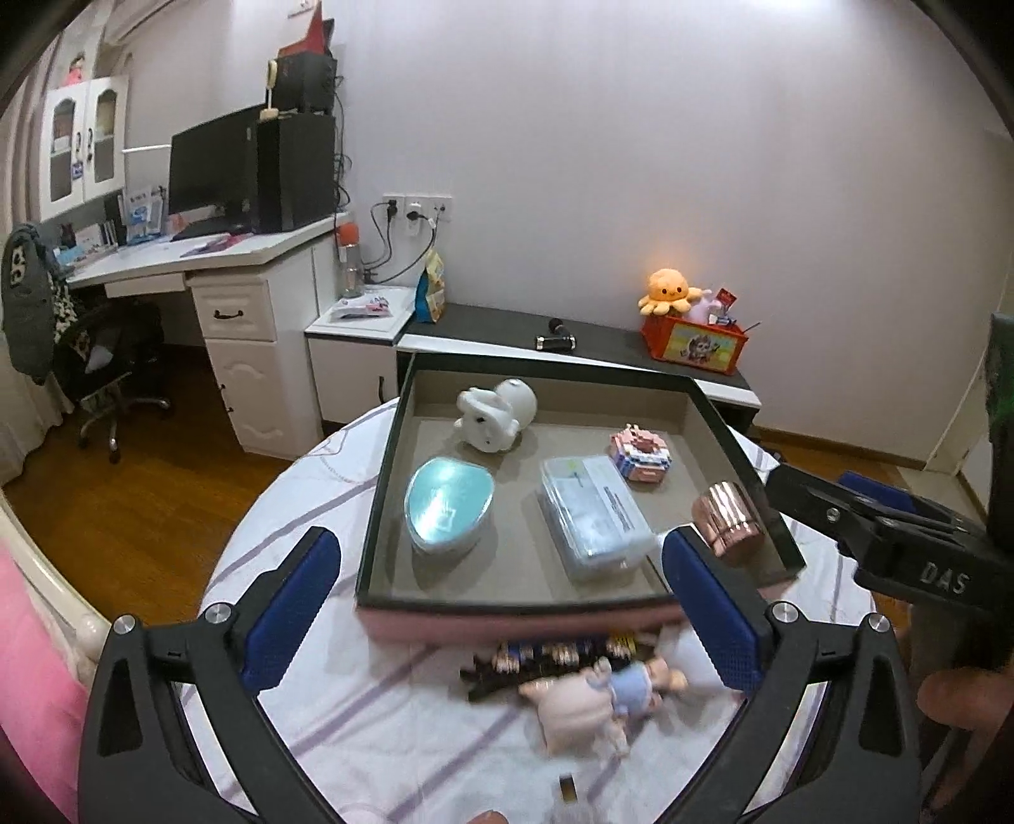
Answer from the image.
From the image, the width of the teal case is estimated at fifty-two millimetres.
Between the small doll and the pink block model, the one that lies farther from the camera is the pink block model.
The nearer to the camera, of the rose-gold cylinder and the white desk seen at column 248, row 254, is the rose-gold cylinder.
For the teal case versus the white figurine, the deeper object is the white figurine.
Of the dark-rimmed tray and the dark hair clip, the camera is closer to the dark hair clip.
